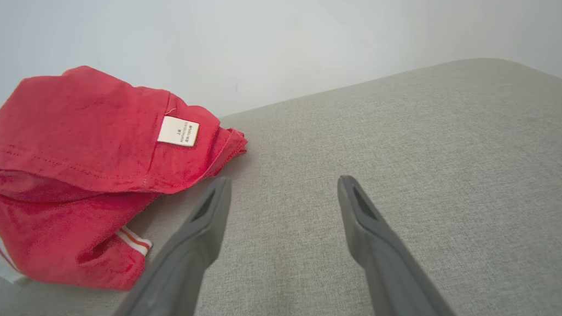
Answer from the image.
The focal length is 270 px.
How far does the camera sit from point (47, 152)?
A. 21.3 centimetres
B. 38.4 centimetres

A

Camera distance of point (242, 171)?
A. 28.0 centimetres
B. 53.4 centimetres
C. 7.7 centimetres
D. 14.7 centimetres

A

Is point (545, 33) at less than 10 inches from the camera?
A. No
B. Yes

A

